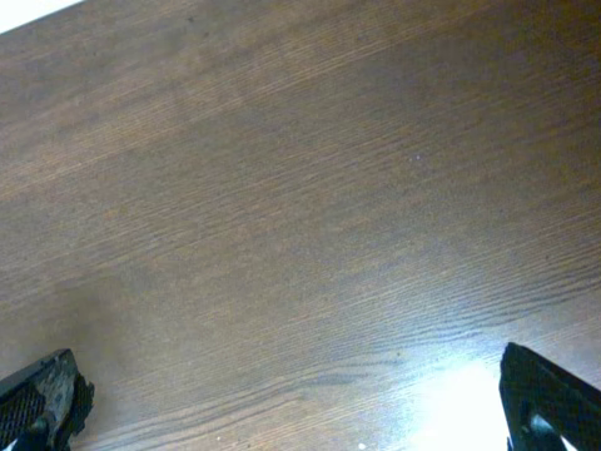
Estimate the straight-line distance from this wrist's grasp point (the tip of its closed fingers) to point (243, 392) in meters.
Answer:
0.305

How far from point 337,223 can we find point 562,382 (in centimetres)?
30.2

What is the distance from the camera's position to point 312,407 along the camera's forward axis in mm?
373

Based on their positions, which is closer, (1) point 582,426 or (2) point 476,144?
(1) point 582,426

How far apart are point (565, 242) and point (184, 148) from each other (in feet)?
1.184

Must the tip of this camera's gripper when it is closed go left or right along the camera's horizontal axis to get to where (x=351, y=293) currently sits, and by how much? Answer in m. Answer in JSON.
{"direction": "right", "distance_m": 0.052}

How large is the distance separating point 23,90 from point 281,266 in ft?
0.986

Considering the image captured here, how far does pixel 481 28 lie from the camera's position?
1.268 ft

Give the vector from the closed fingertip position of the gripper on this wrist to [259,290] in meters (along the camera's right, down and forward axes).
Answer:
(-0.032, 0.025, 0.279)

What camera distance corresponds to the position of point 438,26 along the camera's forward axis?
1.264 ft

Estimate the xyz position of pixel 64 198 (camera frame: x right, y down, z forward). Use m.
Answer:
(-0.224, -0.025, 0.370)

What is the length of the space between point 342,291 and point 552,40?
30.3 centimetres

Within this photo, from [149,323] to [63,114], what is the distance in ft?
0.709

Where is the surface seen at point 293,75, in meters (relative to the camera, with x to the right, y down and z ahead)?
(-0.007, -0.140, 0.380)

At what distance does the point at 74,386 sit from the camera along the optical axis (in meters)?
0.090

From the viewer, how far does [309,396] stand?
0.373 m

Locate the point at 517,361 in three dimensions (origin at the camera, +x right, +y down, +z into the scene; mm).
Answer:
(46, 29, 89)

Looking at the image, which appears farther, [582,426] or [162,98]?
[162,98]

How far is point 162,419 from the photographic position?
368mm

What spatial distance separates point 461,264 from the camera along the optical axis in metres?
0.380

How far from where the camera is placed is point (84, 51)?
1.230ft

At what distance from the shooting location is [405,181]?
0.380 metres

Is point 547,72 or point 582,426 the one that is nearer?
point 582,426

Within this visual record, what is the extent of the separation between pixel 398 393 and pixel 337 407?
0.188ft

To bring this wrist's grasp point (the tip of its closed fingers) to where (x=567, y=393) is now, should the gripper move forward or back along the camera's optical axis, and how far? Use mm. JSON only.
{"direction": "back", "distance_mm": 20}
